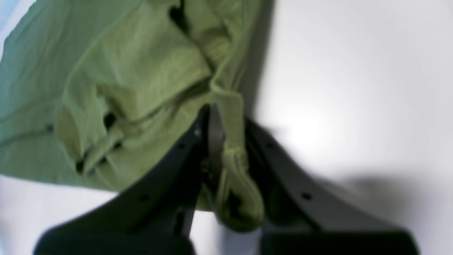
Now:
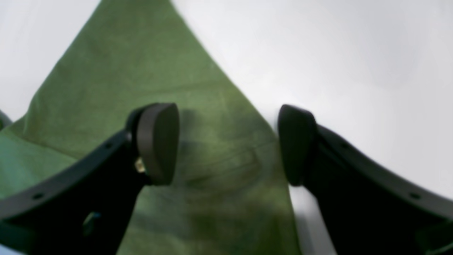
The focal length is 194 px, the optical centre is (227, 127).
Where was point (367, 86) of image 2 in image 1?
out of view
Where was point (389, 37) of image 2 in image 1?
out of view
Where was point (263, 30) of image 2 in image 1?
out of view
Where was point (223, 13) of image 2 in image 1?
out of view
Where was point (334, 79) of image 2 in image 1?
out of view
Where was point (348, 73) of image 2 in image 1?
out of view
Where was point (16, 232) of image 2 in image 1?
on the gripper
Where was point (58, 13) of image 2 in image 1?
out of view
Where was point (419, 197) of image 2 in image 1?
on the gripper
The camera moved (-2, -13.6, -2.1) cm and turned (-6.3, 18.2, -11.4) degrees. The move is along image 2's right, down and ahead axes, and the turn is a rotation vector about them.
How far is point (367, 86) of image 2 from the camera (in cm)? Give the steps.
Same point in image 1: out of view, so can't triangulate
Estimated depth ≈ 13.5 cm
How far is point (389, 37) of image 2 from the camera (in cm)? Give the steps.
Same point in image 1: out of view, so can't triangulate
Estimated depth ≈ 13.6 cm
